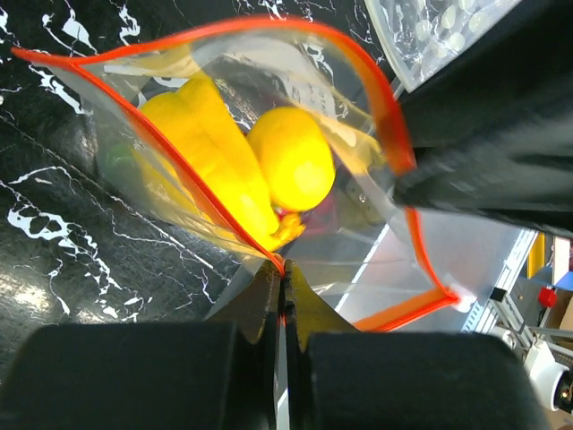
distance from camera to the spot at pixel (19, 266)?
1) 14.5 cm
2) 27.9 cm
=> 2
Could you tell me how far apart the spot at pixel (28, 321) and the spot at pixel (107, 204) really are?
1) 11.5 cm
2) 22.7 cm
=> 1
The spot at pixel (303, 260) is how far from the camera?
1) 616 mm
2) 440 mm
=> 2
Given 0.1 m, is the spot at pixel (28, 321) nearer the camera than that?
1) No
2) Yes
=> 1
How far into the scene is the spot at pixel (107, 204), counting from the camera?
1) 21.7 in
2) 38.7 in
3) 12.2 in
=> 3
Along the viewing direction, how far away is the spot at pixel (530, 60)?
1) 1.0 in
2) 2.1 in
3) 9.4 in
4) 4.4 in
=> 4
